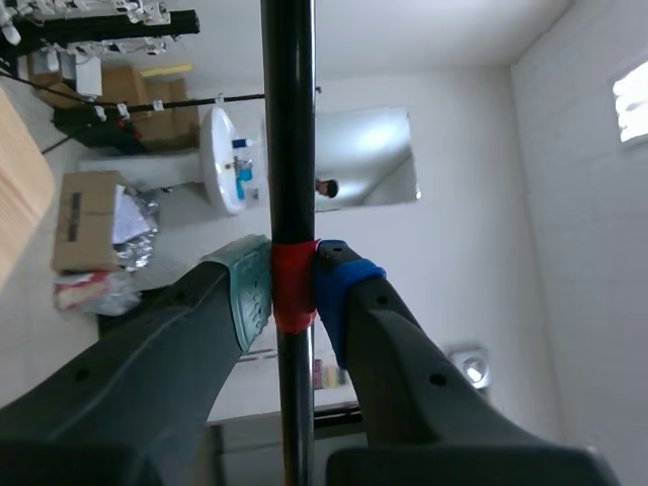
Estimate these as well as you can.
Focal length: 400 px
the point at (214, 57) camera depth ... 2.2 m.
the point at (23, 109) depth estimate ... 1.7 m.
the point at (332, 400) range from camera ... 2.6 m.
